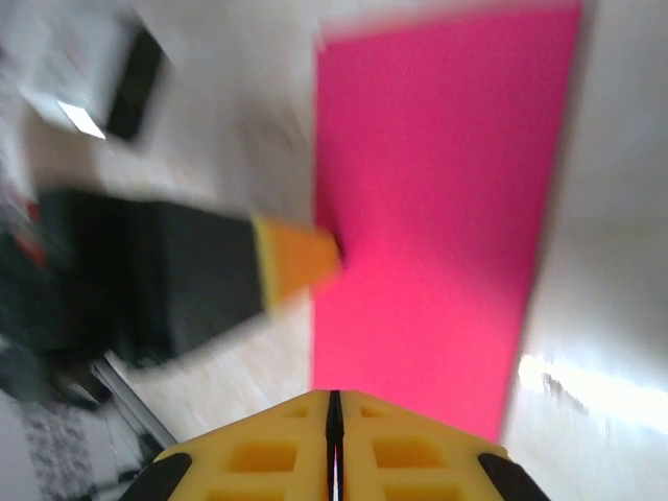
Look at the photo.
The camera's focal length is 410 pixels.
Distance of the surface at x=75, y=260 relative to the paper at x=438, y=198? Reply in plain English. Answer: The paper at x=438, y=198 and the surface at x=75, y=260 sit about 0.110 metres from each other.
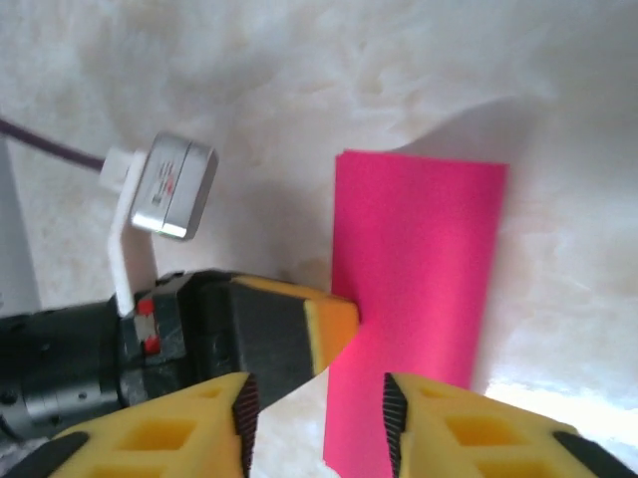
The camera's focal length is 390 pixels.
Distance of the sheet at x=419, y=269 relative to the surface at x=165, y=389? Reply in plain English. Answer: The surface at x=165, y=389 and the sheet at x=419, y=269 sit about 0.115 metres from each other.
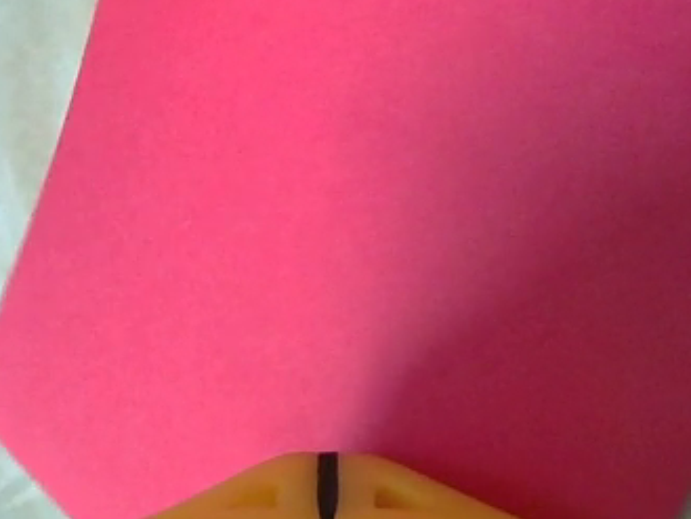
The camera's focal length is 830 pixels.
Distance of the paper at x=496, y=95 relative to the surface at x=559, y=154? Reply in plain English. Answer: The surface at x=559, y=154 and the paper at x=496, y=95 sit about 0.008 metres from each other.
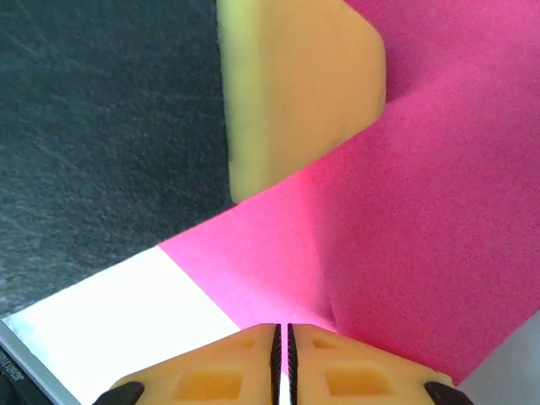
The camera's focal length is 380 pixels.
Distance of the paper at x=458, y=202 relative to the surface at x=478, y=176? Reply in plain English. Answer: The surface at x=478, y=176 and the paper at x=458, y=202 sit about 0.006 metres from each other.
